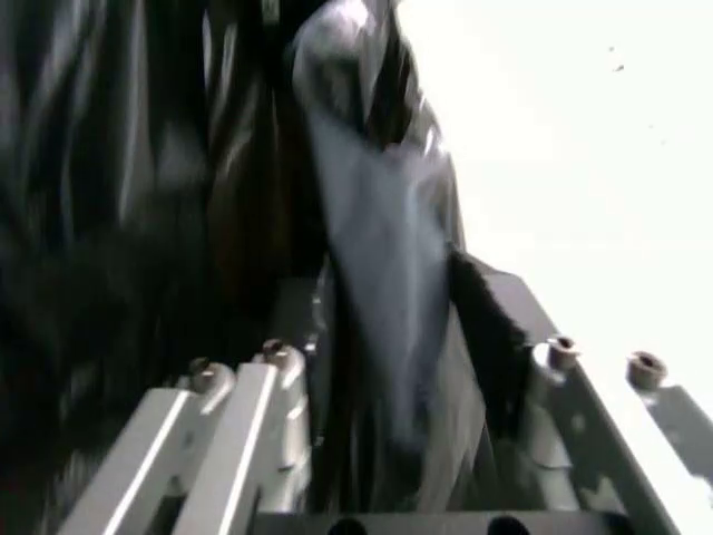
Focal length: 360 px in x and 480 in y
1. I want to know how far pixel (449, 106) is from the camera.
approx. 20.0 inches
